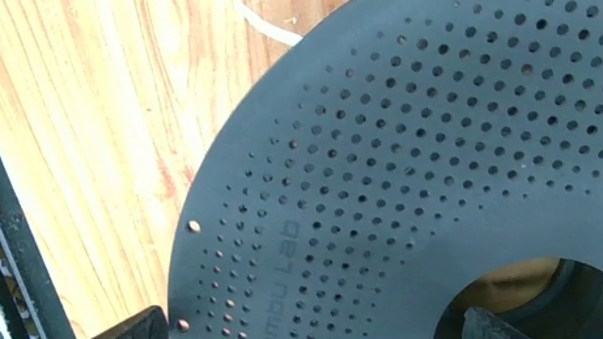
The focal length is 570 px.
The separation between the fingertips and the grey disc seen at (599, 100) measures 8.6 centimeters.
